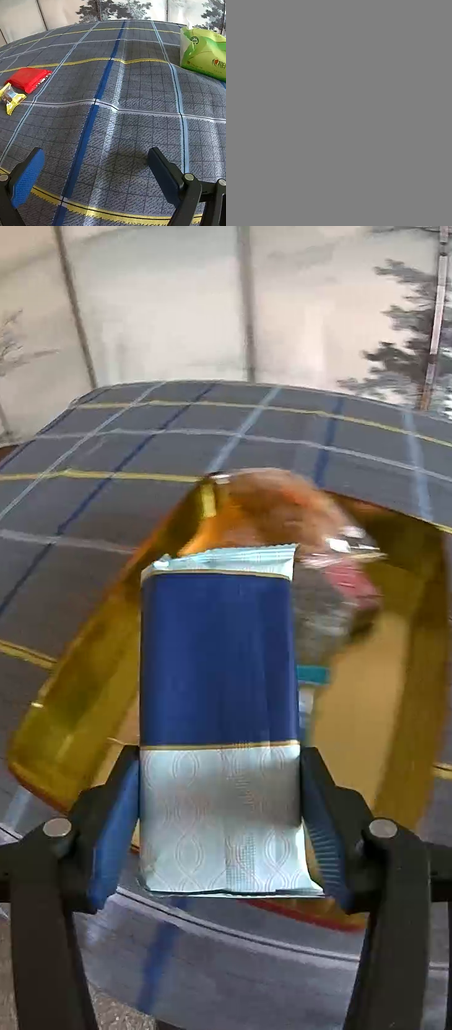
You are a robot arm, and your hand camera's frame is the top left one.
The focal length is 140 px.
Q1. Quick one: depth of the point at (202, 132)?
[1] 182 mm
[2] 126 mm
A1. [2] 126 mm

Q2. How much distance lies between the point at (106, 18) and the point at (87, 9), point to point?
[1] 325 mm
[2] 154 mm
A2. [2] 154 mm

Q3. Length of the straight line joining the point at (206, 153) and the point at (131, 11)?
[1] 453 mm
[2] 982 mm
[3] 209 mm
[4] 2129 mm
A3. [2] 982 mm

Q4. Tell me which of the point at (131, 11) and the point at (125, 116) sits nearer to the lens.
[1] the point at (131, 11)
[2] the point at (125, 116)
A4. [2] the point at (125, 116)

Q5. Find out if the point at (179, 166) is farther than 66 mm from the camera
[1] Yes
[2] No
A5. [1] Yes

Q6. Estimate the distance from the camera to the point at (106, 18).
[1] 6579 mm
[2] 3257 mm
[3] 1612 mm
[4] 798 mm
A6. [4] 798 mm

